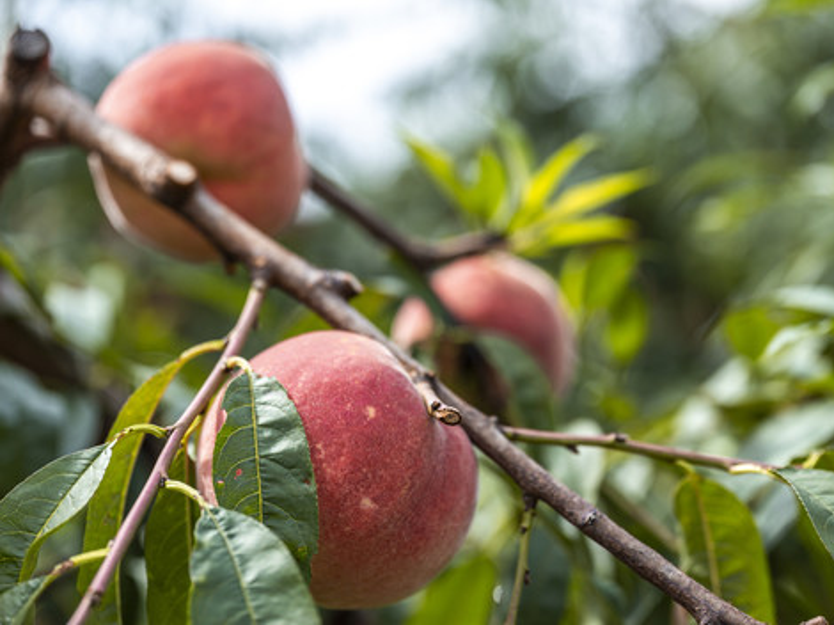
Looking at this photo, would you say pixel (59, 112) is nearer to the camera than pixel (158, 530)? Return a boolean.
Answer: false
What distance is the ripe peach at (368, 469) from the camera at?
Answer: 354 mm
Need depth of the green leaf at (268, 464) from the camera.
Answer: 336 mm
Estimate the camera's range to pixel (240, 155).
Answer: 497 mm
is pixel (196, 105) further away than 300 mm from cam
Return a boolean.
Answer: true
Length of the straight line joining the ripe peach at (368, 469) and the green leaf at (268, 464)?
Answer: 30 mm
